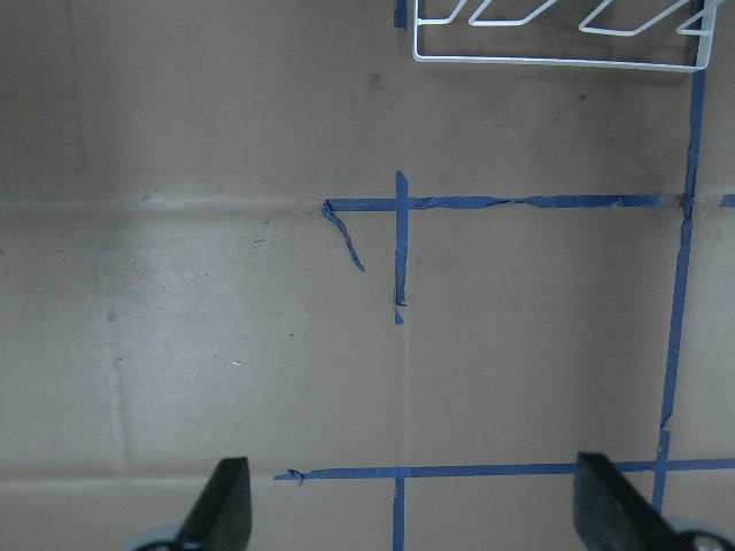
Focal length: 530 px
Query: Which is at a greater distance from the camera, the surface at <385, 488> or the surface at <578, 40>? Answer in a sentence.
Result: Of the two, the surface at <385, 488> and the surface at <578, 40>, the farther is the surface at <385, 488>.
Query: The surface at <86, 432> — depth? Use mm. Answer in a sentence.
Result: In this image, the depth of the surface at <86, 432> is roughly 468mm.
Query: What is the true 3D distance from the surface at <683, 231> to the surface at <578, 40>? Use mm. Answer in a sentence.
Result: The estimated distance from the surface at <578, 40> to the surface at <683, 231> is 181mm.
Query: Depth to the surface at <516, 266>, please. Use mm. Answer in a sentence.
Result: The surface at <516, 266> sits 451mm from the camera.
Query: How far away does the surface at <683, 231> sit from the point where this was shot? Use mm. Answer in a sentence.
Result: In camera coordinates, the surface at <683, 231> has a depth of 448mm.
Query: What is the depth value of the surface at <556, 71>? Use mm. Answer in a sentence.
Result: Seen from the camera, the surface at <556, 71> lies at a depth of 422mm.
